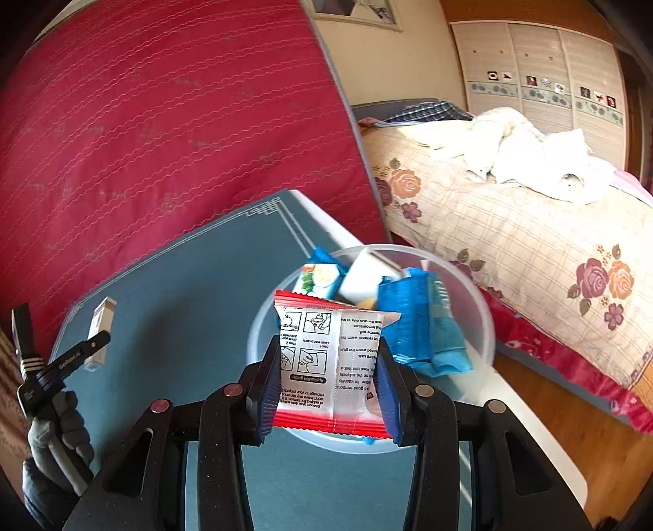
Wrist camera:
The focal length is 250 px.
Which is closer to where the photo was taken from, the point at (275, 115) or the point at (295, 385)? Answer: point at (295, 385)
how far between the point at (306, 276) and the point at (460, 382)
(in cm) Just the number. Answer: 18.7
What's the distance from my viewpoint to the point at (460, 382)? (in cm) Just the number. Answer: 18.5
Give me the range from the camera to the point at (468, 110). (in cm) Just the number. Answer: 243.0
